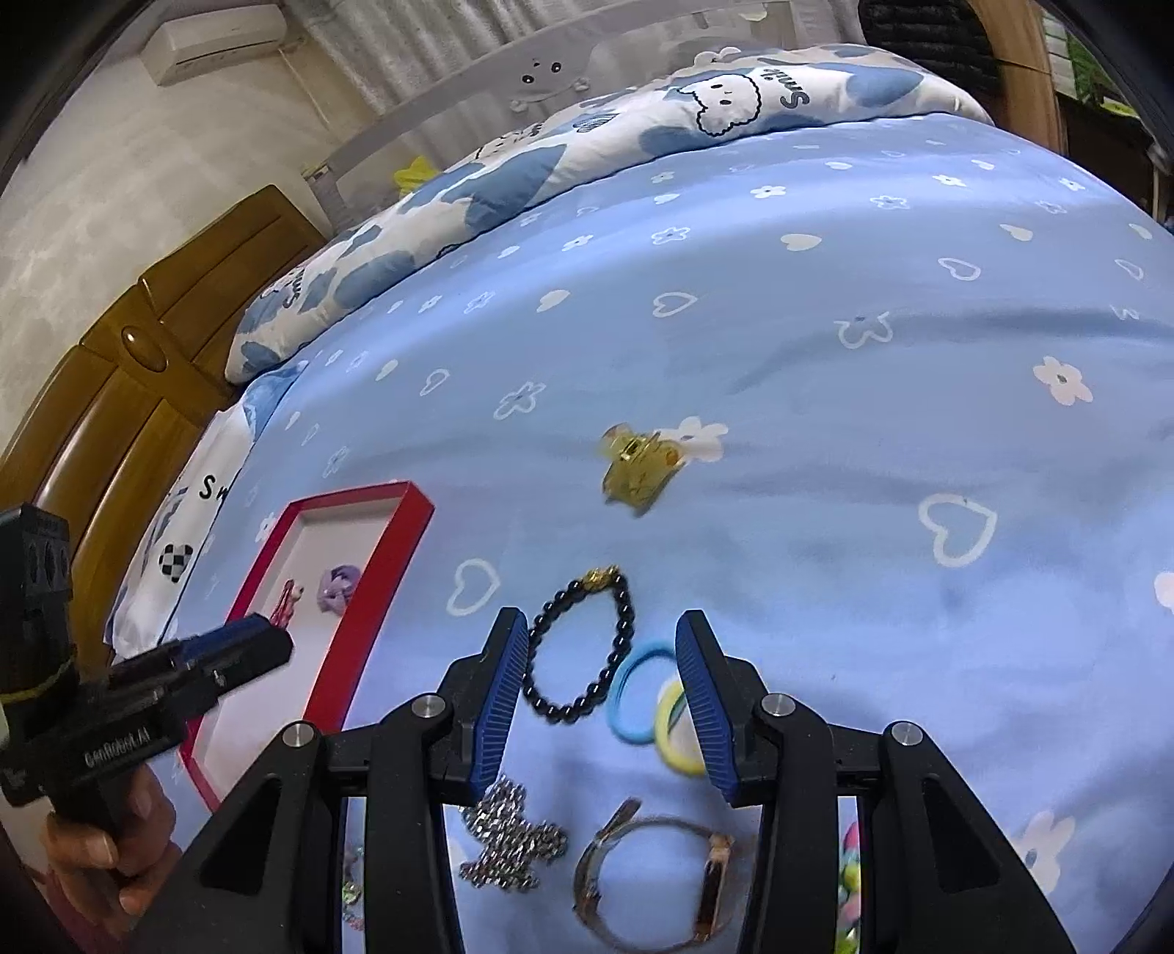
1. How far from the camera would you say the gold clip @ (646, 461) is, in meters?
The range from the camera to the gold clip @ (646, 461) is 0.226 m.
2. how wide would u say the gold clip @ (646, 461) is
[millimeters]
Edge to edge, the gold clip @ (646, 461) spans 37 mm.
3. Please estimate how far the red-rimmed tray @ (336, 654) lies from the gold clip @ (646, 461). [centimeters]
The vector from the red-rimmed tray @ (336, 654) to the gold clip @ (646, 461) has a length of 20.8 cm.
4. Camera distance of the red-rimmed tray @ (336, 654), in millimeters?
The z-distance from the camera to the red-rimmed tray @ (336, 654) is 223 mm.
